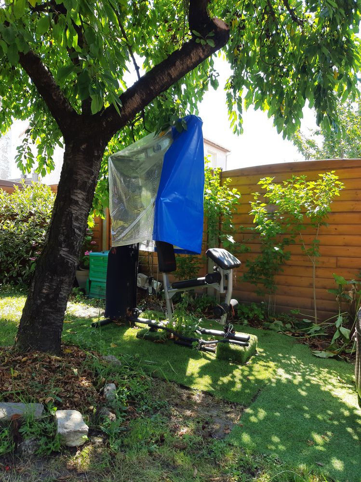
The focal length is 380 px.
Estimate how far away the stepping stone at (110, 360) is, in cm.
305.0
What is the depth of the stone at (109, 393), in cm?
225.0
